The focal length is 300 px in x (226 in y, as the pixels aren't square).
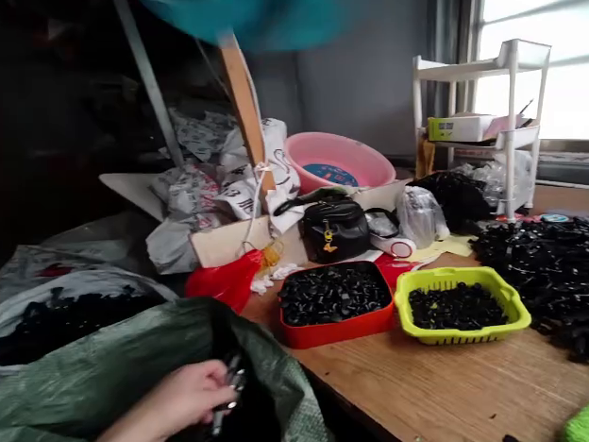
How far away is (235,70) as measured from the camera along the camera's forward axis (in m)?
0.547

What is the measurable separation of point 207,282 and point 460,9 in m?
1.137

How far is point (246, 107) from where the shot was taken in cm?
56.9

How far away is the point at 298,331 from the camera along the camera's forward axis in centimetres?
43.5

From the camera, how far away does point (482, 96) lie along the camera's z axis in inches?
31.95

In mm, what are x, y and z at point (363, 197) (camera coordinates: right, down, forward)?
(171, -78, 734)

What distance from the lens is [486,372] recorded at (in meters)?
0.326

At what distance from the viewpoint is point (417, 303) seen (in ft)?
1.544

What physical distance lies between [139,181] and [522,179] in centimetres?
102.6

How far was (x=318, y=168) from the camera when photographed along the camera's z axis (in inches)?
41.48

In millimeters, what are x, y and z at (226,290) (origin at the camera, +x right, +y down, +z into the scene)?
(-110, 165, 615)

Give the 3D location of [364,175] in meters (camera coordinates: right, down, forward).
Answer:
(0.231, -0.202, 0.973)

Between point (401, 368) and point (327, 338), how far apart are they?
0.370 feet

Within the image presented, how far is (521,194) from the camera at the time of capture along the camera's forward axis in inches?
26.33

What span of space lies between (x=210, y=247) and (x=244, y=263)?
0.074m

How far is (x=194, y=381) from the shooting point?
398 mm

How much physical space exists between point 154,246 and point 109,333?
0.286 m
